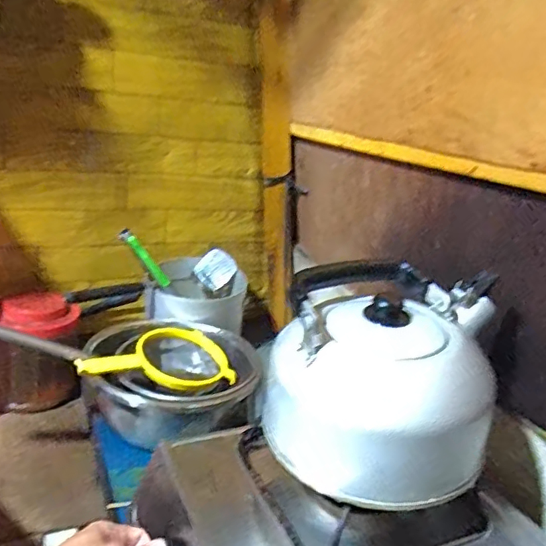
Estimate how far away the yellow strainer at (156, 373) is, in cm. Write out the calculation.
Edge pixels: (73, 362), (236, 382)
True size ≈ 23.7 cm
Size in the image = √((236 − 73)² + (382 − 362)²) = 164 px
Focal length ≈ 520 px
Depth = focal length × true size ÷ size in the image = 520 × 23.7 ÷ 164 = 75.1 cm
